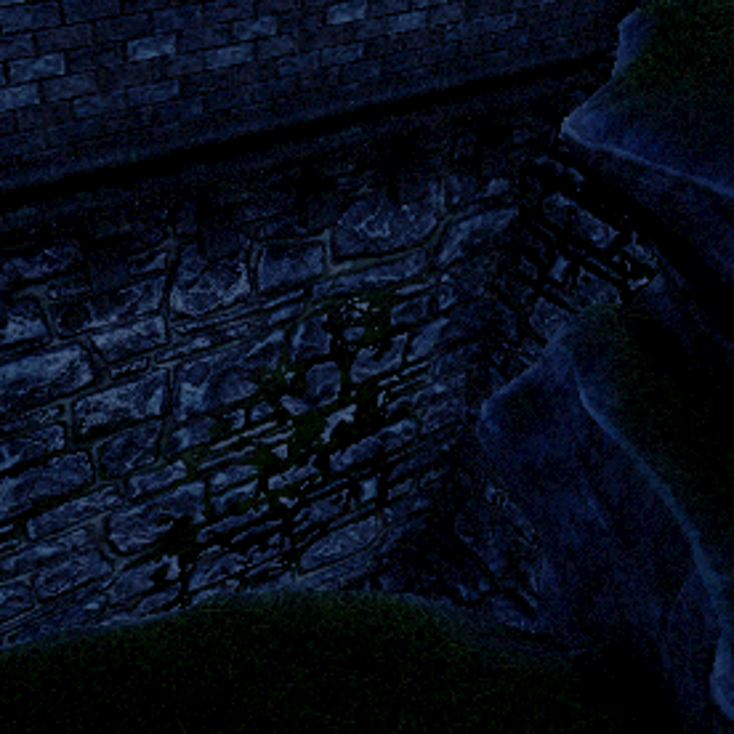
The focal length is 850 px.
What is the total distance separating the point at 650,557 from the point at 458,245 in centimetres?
602

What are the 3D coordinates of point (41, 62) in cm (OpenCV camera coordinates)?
(-195, -182, 480)

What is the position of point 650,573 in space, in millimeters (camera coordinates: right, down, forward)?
(1063, 793, 3503)

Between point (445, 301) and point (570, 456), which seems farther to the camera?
point (445, 301)

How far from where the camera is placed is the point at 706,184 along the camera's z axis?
3.77m

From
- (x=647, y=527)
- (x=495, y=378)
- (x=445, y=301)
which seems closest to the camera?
(x=647, y=527)

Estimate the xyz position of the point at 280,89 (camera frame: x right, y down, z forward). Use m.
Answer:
(-0.64, -1.98, 5.99)

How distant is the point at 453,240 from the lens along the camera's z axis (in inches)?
357

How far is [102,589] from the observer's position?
29.5ft

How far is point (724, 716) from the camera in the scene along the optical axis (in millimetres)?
2786

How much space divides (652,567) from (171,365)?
5129mm

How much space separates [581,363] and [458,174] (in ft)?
14.8

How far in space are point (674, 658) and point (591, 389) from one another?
130 centimetres

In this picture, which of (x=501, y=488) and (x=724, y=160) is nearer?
(x=724, y=160)

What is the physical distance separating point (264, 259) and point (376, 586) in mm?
6660

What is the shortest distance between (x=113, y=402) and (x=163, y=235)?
1715mm

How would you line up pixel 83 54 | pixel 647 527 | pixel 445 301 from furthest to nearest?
pixel 445 301 > pixel 83 54 > pixel 647 527

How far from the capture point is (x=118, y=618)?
9511 mm

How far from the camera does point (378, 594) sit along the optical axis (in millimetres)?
4146

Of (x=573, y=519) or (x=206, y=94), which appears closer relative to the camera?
(x=573, y=519)

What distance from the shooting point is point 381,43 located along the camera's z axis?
6310 millimetres

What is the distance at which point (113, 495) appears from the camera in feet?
27.0

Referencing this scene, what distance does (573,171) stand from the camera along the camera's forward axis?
8.69 meters
